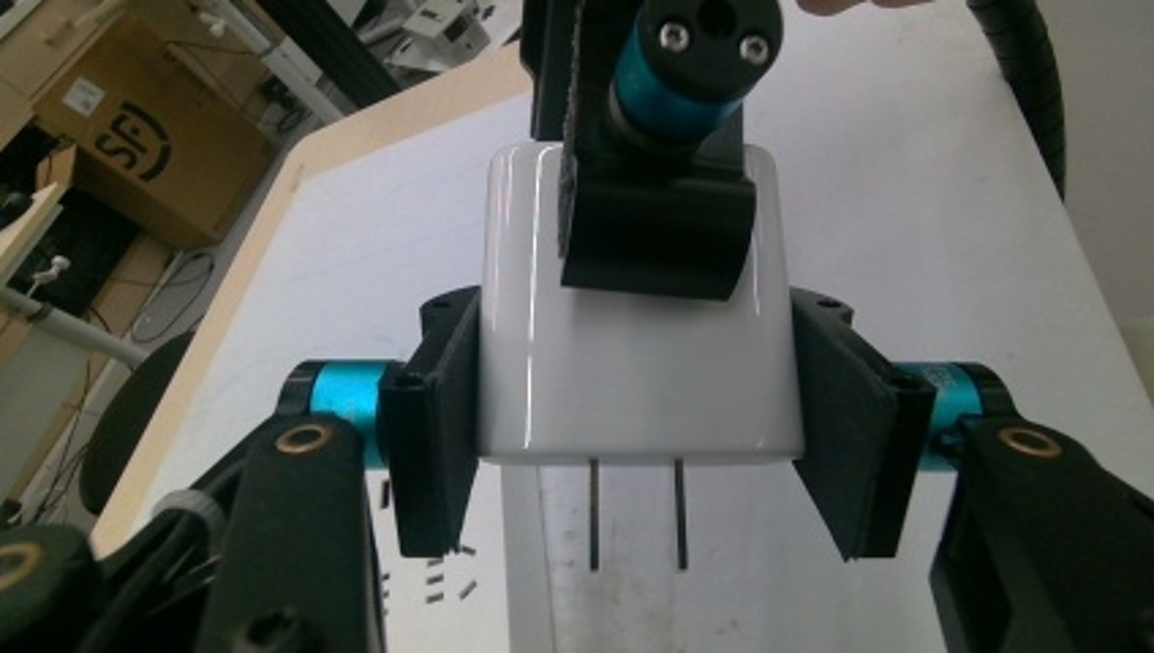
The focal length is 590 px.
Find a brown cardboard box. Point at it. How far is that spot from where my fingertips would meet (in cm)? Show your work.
Where the fingertips would meet: at (630, 336), depth: about 11.2 cm
Brown cardboard box: at (175, 156), depth: about 224.5 cm
Forward = object depth - fingertip depth = 224.5 - 11.2 = 213.3 cm
Right of the fingertips: about -155.0 cm
Down from the fingertips: about -65.4 cm
Straight-line distance = sqrt(forward^2 + right^2 + down^2) = sqrt(213.3^2 + (-155.0)^2 + (-65.4)^2) = 271.7 cm
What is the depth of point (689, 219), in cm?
8.4
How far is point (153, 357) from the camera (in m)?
1.010
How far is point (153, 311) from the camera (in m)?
2.258
